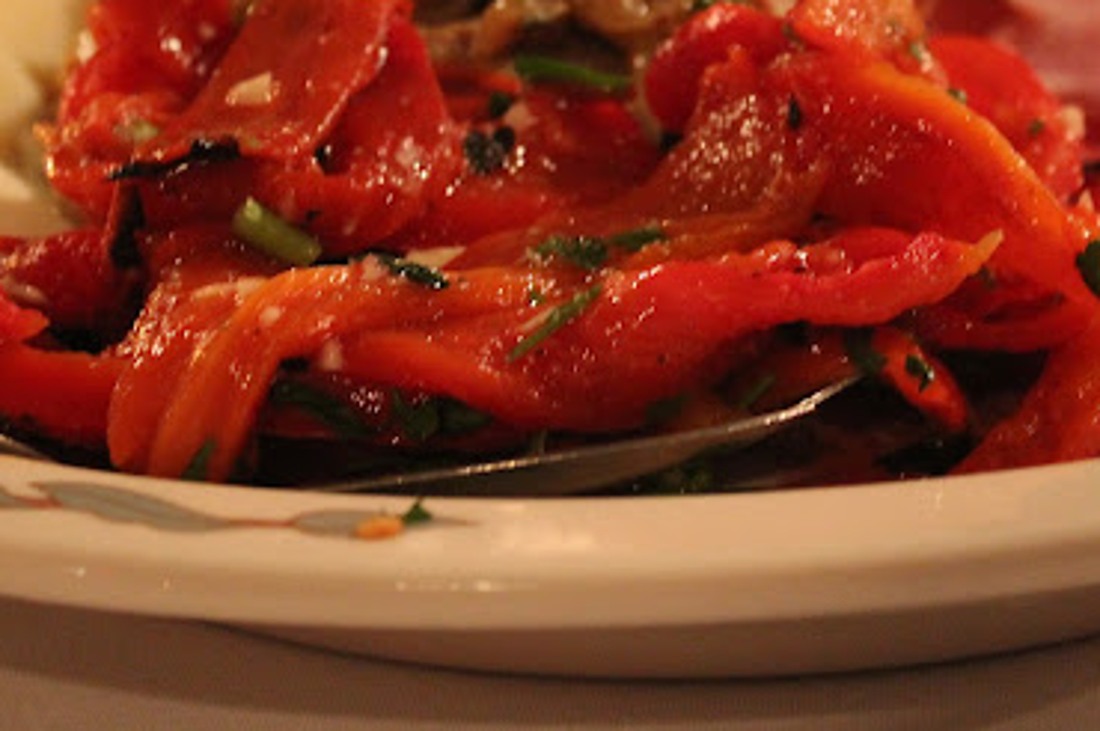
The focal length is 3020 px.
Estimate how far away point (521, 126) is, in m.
0.353
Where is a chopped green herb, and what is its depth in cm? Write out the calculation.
Location: (596, 245)
Edge pixels: (533, 254), (664, 236)
Apparent size = sqrt((664 - 533)^2 + (254 - 236)^2) = 132 px
Actual size ≈ 1.4 cm
Distance from the camera = focal length * actual size / apparent size = 3020 * 1.4 / 132 = 32.0 cm
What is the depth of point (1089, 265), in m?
0.326
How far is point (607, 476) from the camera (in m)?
0.308
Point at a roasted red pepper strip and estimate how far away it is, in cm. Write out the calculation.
Location: (536, 334)
Edge pixels: (114, 429), (976, 262)
Apparent size = sqrt((976 - 114)^2 + (429 - 262)^2) = 878 px
Actual size ≈ 9.2 cm
Distance from the camera = focal length * actual size / apparent size = 3020 * 9.2 / 878 = 31.6 cm
